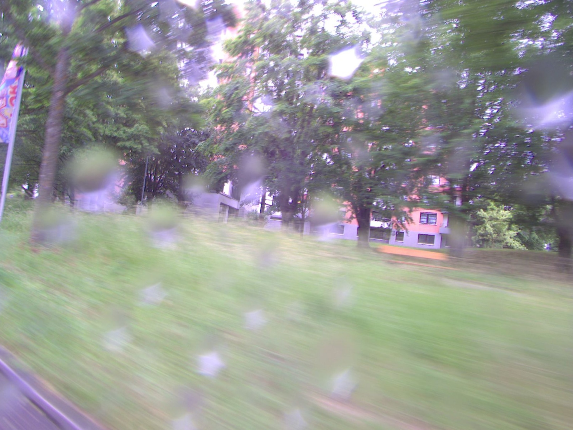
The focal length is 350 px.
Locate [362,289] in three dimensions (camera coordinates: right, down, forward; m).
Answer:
(1.13, 1.07, 5.26)

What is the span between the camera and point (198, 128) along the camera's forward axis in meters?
9.45

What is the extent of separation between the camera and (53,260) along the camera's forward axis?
6354 millimetres

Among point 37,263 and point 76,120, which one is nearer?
point 37,263

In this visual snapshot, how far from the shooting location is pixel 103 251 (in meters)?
7.64

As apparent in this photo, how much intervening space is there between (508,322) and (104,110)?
980 cm

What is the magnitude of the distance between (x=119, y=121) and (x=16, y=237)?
16.1 m

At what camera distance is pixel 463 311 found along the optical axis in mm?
4221

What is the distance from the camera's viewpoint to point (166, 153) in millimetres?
27184

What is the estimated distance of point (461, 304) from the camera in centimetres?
421

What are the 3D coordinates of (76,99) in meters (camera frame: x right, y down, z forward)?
(-4.53, -2.38, 7.50)

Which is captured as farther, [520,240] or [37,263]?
[520,240]

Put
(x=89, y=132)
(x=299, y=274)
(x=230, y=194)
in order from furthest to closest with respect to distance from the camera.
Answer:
1. (x=230, y=194)
2. (x=89, y=132)
3. (x=299, y=274)

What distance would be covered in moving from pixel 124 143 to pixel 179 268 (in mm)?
16394

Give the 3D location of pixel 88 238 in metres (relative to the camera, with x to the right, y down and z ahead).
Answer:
(-4.63, 0.53, 8.08)

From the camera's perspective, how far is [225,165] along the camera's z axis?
23.2 m

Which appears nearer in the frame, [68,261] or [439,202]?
[68,261]

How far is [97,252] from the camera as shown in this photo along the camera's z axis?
24.9 feet

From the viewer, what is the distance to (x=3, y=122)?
11221 millimetres

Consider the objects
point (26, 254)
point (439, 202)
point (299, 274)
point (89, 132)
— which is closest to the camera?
point (299, 274)

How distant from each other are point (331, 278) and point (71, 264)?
5.19m

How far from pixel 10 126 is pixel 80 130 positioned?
16.7 feet

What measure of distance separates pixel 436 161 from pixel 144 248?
12520 mm
